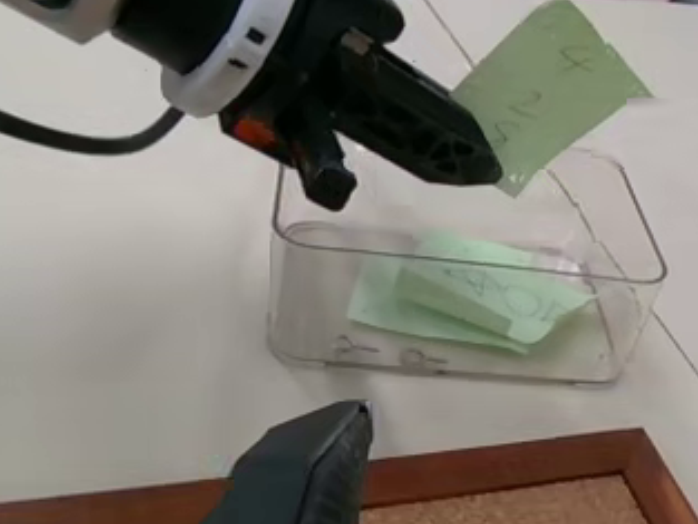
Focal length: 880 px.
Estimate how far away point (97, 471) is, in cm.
27.2
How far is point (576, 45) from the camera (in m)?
0.294
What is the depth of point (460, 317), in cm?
33.7
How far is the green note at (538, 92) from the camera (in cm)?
31.3
